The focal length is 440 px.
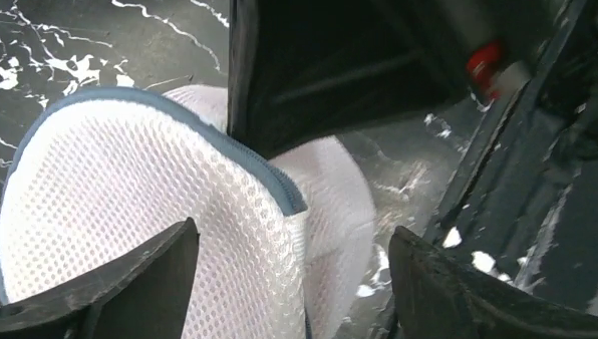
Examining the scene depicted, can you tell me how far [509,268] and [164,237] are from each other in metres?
0.276

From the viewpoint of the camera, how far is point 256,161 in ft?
0.445

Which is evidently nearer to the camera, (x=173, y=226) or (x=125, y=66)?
(x=173, y=226)

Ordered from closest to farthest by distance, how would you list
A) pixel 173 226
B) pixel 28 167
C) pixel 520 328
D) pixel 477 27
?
pixel 520 328, pixel 477 27, pixel 173 226, pixel 28 167

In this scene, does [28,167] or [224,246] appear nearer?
[224,246]

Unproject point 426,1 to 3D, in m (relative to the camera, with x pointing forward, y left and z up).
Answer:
(0.088, -0.026, 0.034)

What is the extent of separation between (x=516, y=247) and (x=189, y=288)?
267mm

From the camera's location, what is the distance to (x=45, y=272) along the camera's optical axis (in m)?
0.166

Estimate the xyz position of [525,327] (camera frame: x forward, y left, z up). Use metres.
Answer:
(0.063, -0.033, -0.023)

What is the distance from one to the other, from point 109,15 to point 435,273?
315 mm

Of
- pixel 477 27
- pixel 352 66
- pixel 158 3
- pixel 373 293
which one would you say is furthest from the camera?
pixel 158 3

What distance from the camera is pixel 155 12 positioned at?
0.327 m

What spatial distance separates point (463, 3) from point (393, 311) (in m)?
0.257

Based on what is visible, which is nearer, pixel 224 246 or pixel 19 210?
pixel 224 246

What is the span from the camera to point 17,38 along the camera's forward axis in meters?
0.314

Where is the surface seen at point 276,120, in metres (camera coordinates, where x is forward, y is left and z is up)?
(0.139, 0.007, 0.015)

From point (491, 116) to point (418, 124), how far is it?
0.059 meters

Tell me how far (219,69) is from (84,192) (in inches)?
7.21

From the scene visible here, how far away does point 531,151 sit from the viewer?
0.334 metres

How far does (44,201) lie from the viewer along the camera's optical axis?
6.47 inches

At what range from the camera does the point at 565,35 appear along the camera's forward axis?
13.79 inches

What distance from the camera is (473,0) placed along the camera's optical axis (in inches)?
3.39

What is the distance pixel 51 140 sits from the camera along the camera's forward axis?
157 mm
